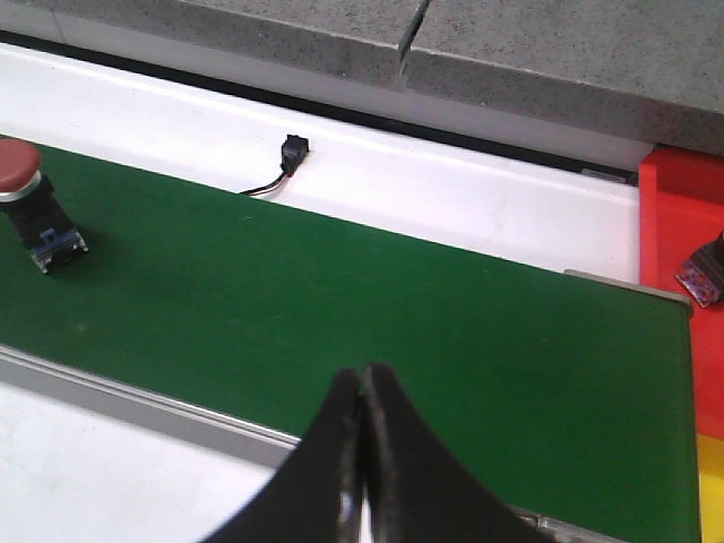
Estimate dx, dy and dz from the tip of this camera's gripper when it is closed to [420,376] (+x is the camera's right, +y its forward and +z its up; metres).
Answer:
(0.031, 0.192, -0.033)

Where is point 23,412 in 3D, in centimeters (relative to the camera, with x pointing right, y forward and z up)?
(-21.7, 36.3, -9.9)

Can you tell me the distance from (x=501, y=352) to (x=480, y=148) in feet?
0.845

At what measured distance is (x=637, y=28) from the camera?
0.477 metres

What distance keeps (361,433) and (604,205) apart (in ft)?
1.483

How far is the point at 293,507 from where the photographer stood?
66mm

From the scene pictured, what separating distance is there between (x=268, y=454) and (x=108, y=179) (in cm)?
22.0

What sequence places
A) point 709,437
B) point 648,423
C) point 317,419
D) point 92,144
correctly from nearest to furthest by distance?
point 317,419 < point 648,423 < point 709,437 < point 92,144

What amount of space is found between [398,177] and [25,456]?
1.130 feet

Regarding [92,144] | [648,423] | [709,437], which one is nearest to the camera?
[648,423]

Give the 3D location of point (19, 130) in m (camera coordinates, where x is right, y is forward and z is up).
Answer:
(-0.315, 0.523, 0.119)

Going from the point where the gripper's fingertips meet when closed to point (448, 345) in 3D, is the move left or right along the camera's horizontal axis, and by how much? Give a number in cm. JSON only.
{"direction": "right", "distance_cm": 4.9}

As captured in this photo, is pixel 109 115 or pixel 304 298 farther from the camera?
pixel 109 115

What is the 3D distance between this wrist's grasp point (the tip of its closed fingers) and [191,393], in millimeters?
209

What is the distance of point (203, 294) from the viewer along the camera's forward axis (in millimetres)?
336

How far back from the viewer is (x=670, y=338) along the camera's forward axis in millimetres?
327

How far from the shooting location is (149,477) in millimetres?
341

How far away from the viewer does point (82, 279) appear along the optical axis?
1.119 feet

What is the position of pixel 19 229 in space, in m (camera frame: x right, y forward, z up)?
(-0.189, 0.314, 0.017)

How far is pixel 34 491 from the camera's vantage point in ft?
1.097

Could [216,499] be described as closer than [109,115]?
Yes

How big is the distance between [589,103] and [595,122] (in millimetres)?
20

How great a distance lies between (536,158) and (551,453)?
1.000ft

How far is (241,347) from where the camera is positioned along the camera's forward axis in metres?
0.316

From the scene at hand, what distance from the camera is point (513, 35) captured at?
1.525ft

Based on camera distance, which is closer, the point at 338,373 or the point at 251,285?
the point at 338,373

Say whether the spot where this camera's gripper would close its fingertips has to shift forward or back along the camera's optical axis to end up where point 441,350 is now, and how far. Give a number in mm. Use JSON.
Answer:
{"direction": "forward", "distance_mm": 202}
